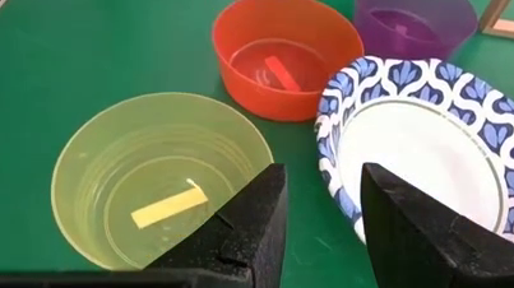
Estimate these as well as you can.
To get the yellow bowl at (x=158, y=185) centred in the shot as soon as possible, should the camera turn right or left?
Left.
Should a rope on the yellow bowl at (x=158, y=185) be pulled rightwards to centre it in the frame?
Yes.
